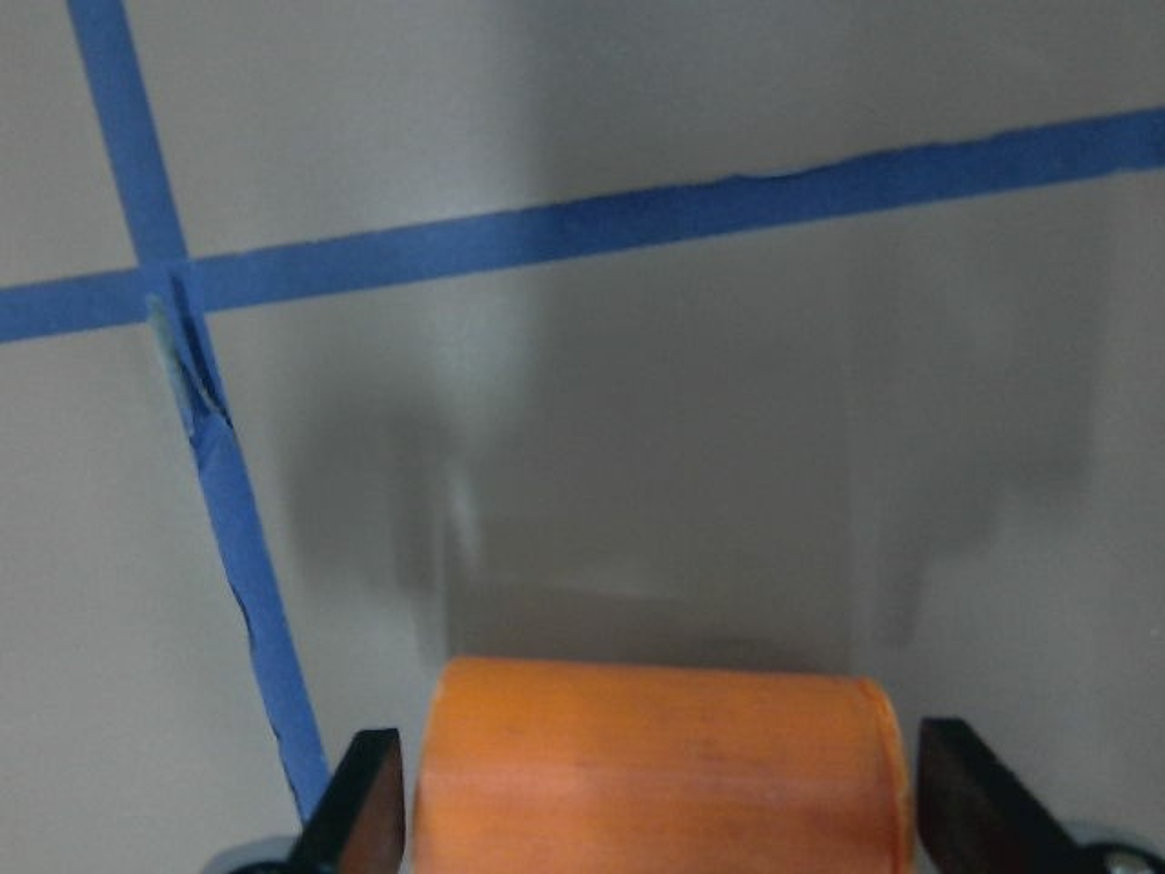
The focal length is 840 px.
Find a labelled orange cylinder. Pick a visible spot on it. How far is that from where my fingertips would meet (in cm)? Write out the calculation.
Where the fingertips would meet: pixel (652, 743), depth ≈ 16.0 cm
Labelled orange cylinder: pixel (565, 769), depth ≈ 14.0 cm
Forward = object depth - fingertip depth = 14.0 - 16.0 = -2.0 cm
Right of the fingertips ≈ -1.6 cm
Down from the fingertips ≈ -0.3 cm
Total distance = sqrt(forward^2 + right^2 + down^2) = sqrt((-2.0)^2 + (-1.6)^2 + (-0.3)^2) = 2.6 cm
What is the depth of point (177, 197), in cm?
15.4
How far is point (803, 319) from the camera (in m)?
0.154
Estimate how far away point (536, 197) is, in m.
0.150
